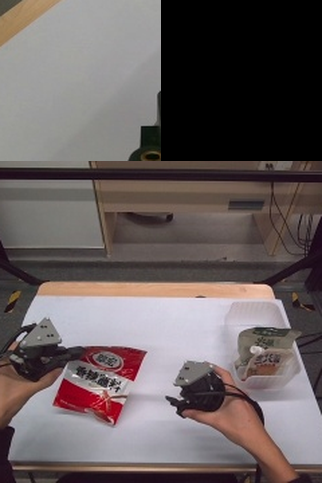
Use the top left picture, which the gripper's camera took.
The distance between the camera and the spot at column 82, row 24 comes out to 41.9 centimetres.
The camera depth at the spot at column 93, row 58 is 37.6 centimetres.
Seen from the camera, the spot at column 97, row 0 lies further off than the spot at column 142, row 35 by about 6.8 centimetres.
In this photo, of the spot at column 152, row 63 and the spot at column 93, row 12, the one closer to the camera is the spot at column 152, row 63.
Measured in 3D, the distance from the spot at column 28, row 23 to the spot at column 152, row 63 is 22.8 centimetres.
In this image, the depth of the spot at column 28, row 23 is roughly 48.7 centimetres.
